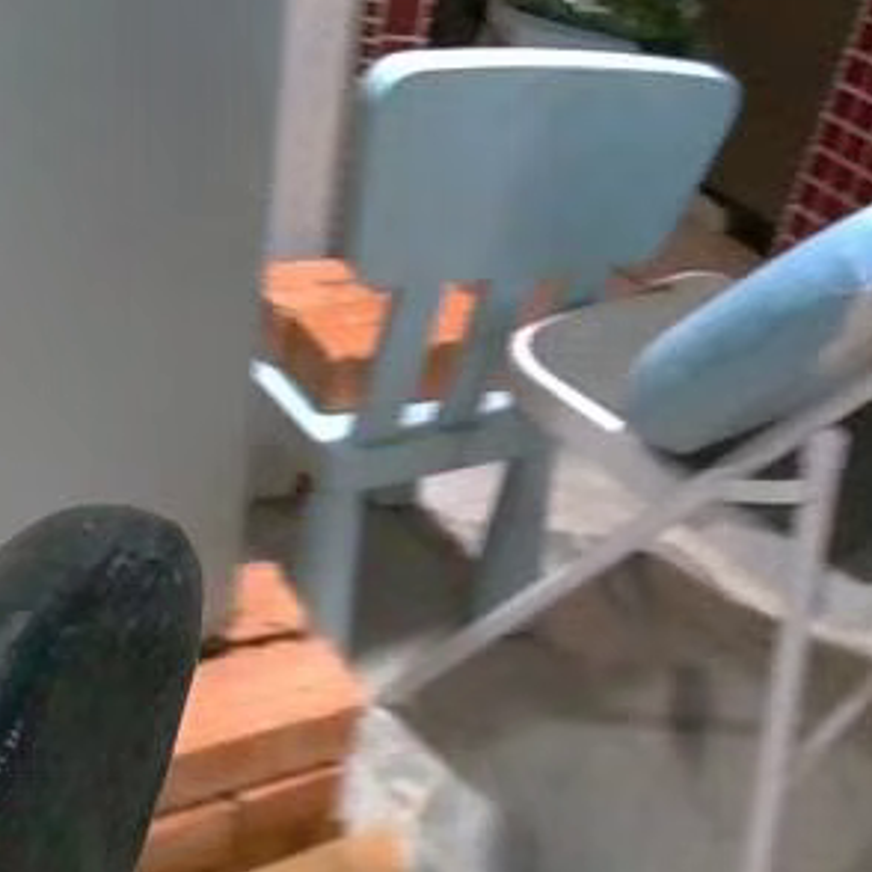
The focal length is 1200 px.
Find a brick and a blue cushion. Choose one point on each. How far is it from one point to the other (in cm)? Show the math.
Brick: pixel (271, 710), depth ≈ 90.1 cm
Blue cushion: pixel (728, 369), depth ≈ 79.1 cm
Difference across the image ≈ 40.4 cm
Depth difference = 90.1 − 79.1 = 11.0 cm
Straight-line distance = √(difference across the image² + depth difference²) = √(40.4² + 11.0²) = 41.9 cm
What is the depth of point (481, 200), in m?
0.929
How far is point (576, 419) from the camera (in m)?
0.943
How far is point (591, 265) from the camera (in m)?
1.055
